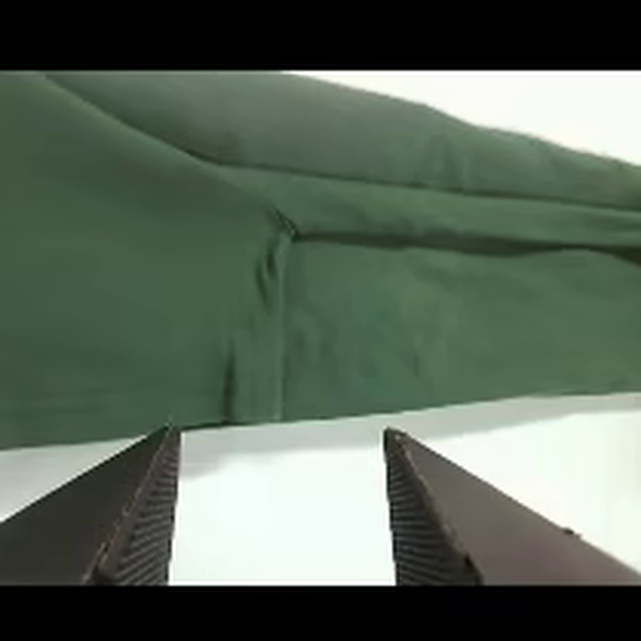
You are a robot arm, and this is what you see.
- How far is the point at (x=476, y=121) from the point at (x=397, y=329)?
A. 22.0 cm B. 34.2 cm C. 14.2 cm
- C
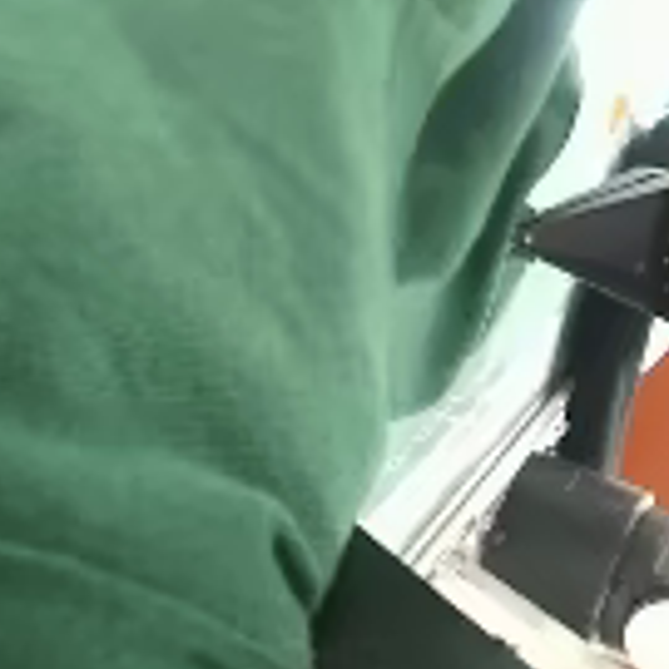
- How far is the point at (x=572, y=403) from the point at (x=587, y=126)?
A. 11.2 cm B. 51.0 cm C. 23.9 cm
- C
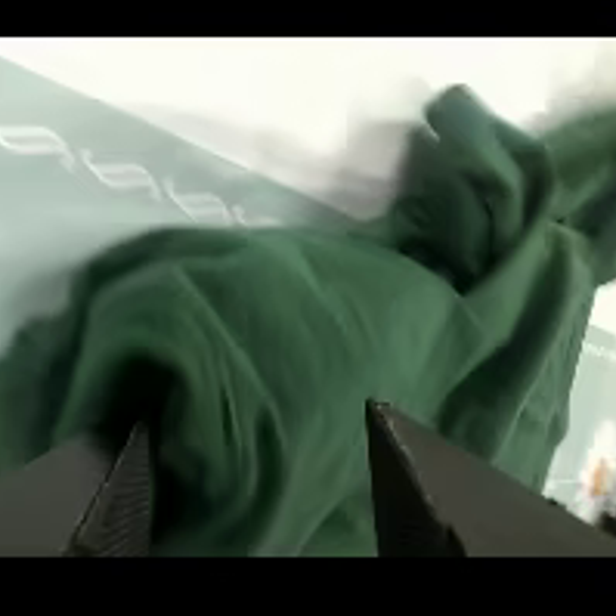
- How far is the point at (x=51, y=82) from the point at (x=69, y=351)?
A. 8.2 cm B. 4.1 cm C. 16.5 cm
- A
